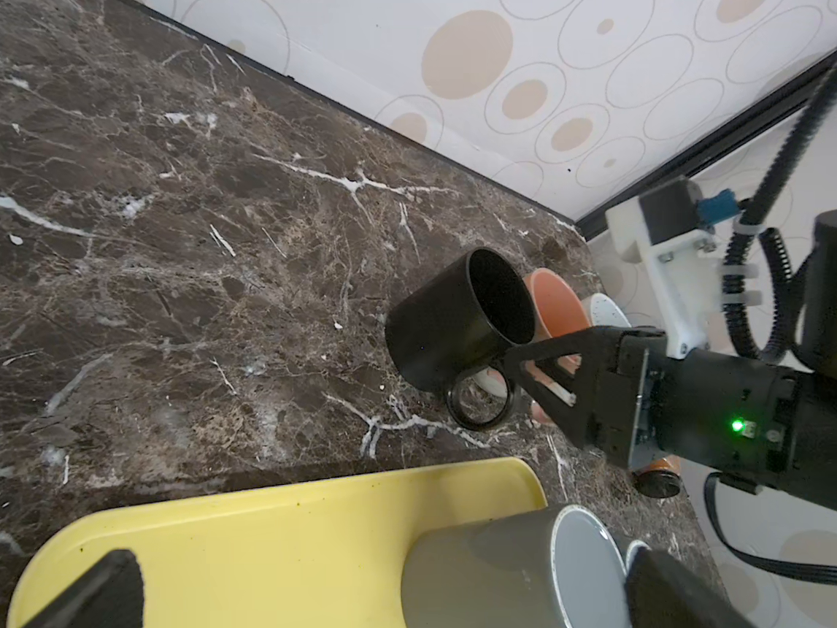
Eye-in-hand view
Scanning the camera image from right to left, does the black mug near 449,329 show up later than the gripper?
No.
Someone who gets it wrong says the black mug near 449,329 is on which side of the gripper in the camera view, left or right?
Left.
